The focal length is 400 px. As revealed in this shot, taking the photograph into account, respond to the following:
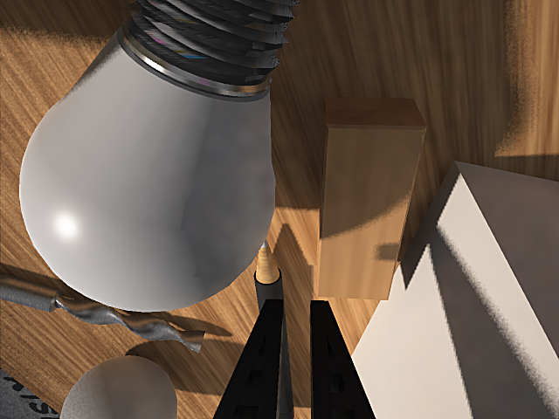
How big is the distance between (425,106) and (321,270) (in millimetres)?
49

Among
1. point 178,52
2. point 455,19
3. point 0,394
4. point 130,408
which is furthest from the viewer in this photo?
point 0,394

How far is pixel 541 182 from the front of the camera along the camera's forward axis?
3.95 inches

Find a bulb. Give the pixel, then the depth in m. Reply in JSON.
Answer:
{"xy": [161, 155], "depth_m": 0.059}

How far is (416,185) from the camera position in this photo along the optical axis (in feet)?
0.352

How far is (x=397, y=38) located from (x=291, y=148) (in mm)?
36

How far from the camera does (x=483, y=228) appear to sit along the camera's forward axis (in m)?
0.082

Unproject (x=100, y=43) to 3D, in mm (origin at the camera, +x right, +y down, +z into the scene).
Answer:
(-41, -38, 92)

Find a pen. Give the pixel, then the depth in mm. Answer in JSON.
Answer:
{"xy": [273, 290], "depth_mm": 125}

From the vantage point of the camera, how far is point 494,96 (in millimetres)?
91

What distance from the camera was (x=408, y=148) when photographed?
83 millimetres

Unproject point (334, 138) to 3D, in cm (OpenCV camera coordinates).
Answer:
(1.1, -1.5, 8.3)

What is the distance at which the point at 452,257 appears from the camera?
92mm

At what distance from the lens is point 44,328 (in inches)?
6.43

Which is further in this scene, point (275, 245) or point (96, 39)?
point (275, 245)

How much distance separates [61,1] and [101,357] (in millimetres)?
143

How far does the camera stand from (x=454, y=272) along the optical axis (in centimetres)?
9.0

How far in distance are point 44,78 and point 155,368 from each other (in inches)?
4.44

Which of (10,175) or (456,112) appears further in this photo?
(10,175)

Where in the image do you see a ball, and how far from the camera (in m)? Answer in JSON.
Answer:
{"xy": [122, 392], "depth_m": 0.142}

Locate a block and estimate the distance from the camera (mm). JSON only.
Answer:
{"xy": [365, 193], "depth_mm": 91}
